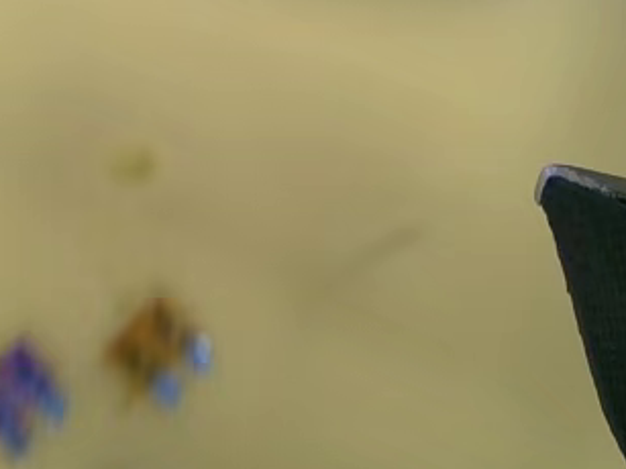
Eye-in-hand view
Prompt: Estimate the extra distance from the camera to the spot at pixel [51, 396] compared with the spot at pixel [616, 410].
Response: 7.7 centimeters

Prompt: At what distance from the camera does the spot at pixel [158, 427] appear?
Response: 17.3 centimeters

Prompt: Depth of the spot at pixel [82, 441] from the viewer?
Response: 17.0 centimeters

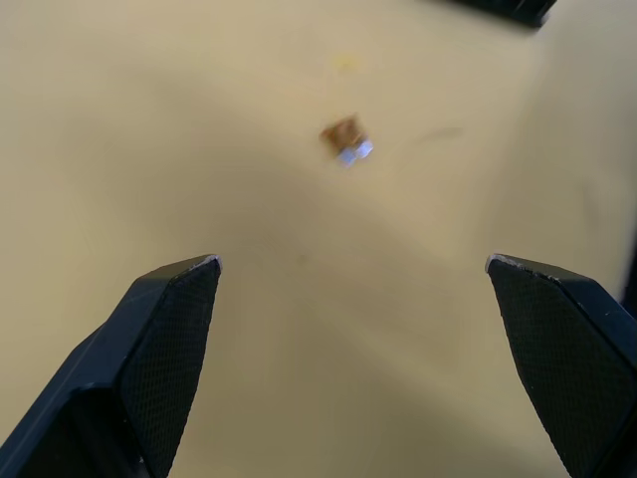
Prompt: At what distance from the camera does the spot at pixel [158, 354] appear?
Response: 6.6 centimeters

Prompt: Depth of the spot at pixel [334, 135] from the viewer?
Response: 18.0 centimeters

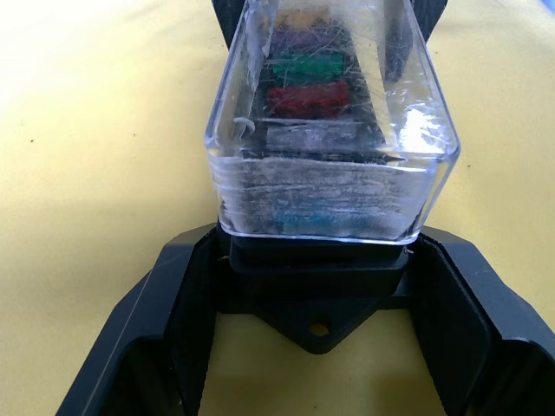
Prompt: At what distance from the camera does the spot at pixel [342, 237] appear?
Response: 6.5 centimeters

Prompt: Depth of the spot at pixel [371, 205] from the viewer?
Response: 6.0 centimeters

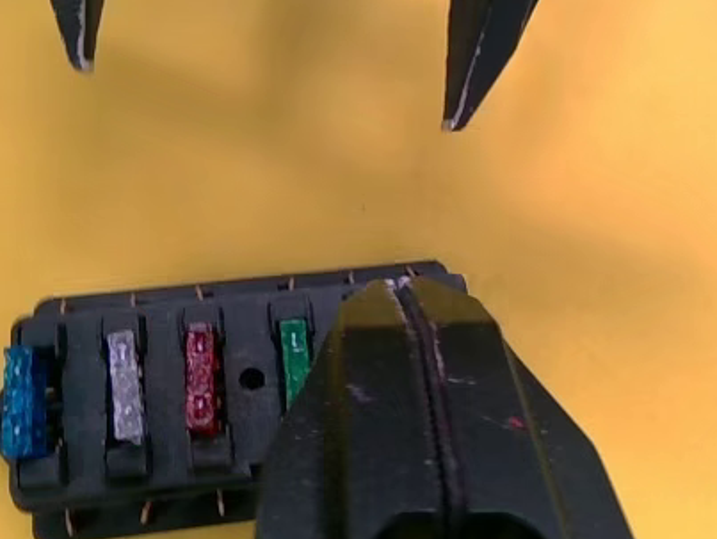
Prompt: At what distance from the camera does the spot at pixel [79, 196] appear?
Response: 16.1 centimeters

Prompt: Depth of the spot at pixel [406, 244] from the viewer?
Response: 16.5 centimeters

